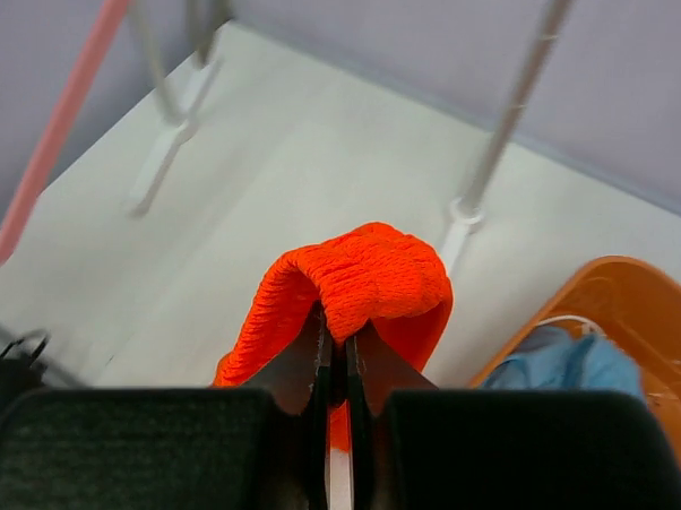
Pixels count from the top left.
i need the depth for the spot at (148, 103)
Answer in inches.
The camera is separated from the spot at (148, 103) by 32.0 inches.

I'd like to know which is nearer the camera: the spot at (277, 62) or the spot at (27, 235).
Of the spot at (277, 62) and the spot at (27, 235), the camera is closer to the spot at (27, 235).

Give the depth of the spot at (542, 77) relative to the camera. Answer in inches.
The depth of the spot at (542, 77) is 27.6 inches.

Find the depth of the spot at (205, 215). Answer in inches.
The spot at (205, 215) is at a depth of 28.0 inches.

